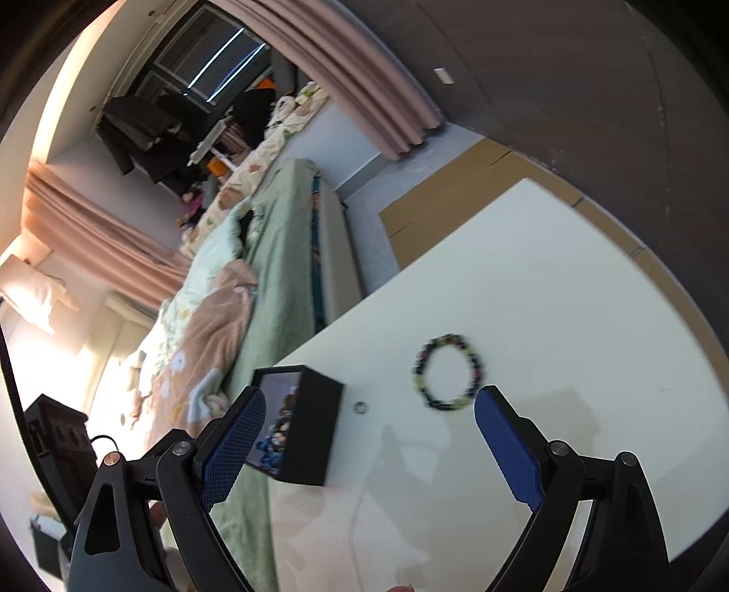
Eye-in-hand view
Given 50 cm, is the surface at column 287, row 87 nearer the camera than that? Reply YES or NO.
NO
